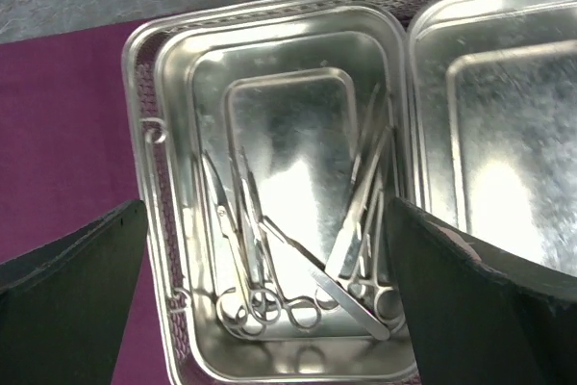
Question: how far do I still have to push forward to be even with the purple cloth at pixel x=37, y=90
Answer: ~17.7 centimetres

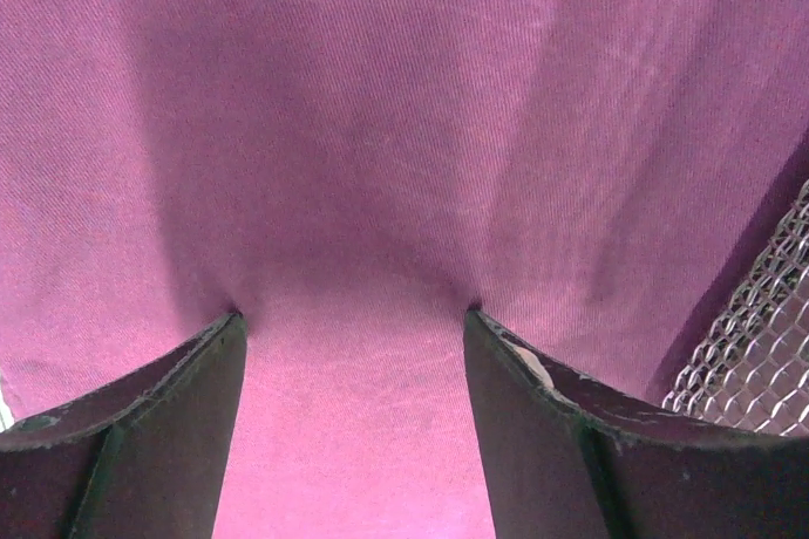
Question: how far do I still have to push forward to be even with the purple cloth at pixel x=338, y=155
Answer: ~1.6 centimetres

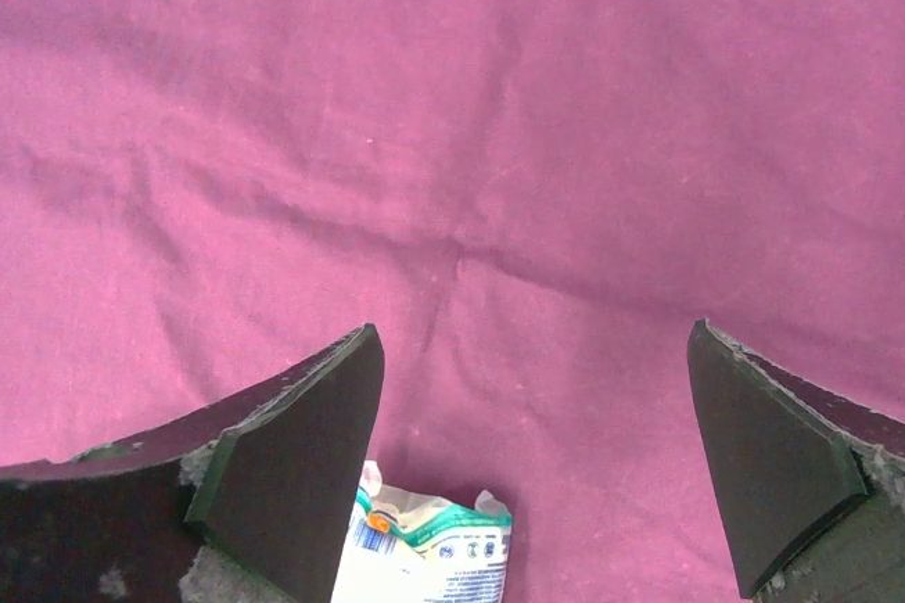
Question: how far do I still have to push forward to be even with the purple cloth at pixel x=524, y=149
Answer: ~11.1 centimetres

